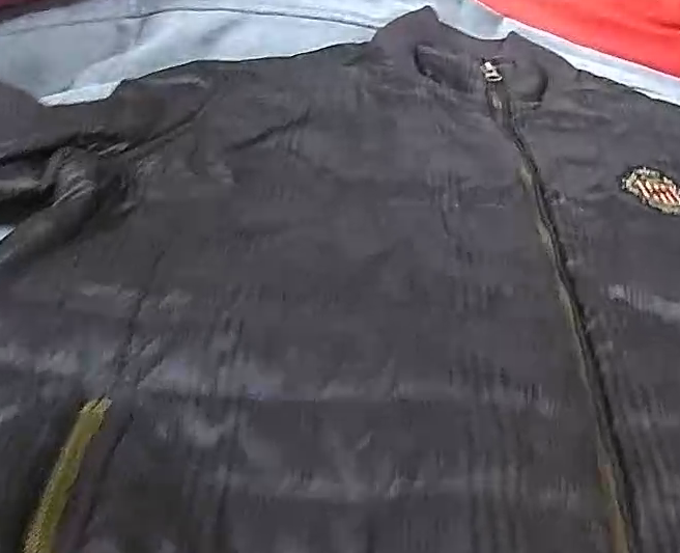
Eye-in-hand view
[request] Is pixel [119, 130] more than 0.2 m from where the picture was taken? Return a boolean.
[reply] true
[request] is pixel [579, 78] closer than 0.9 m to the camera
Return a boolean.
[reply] true
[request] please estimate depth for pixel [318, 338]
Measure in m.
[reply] 0.225 m
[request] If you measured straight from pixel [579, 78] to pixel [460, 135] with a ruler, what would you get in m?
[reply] 0.174 m
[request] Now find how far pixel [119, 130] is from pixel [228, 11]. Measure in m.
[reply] 0.282 m
